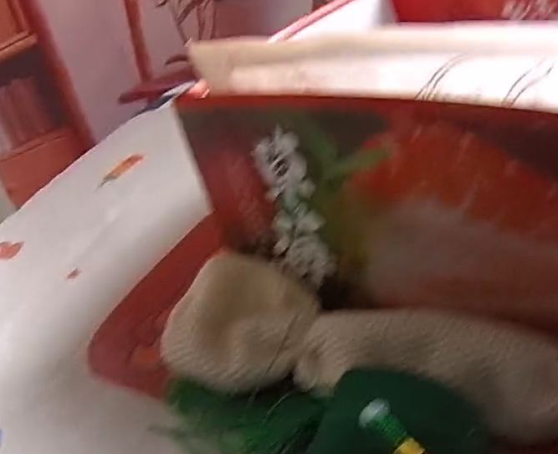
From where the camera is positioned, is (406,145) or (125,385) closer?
(406,145)

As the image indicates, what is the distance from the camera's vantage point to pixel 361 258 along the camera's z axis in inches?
11.41

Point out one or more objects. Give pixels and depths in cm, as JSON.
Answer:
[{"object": "beige knotted cloth", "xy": [455, 375], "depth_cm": 24.2}]

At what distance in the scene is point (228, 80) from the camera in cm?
28.8

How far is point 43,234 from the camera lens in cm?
53.9

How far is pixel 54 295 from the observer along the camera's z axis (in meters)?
0.445

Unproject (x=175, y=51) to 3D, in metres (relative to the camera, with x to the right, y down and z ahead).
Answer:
(-0.162, -0.269, 0.919)

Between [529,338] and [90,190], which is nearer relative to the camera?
[529,338]

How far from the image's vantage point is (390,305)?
297 mm

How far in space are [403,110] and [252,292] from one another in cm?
12.9

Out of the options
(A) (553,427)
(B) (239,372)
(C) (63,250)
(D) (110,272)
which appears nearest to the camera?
(A) (553,427)

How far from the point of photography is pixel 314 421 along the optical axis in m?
0.259

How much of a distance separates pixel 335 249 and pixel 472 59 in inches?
4.65

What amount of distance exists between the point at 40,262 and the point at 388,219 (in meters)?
0.339

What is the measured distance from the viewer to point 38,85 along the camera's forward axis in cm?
93.8

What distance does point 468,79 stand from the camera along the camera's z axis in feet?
0.710

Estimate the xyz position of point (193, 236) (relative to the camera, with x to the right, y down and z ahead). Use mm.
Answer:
(-62, 6, 452)

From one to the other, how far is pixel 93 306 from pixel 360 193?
231mm
